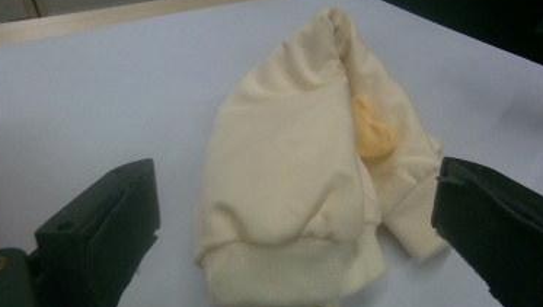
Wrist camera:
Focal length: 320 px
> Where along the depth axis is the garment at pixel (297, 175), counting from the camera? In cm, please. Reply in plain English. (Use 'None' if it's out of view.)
It's roughly 15.0 centimetres from the lens.
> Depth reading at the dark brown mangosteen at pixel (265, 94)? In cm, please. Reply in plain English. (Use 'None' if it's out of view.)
None
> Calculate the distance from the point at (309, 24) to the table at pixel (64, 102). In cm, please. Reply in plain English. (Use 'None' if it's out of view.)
About 21.3 centimetres, straight-line.
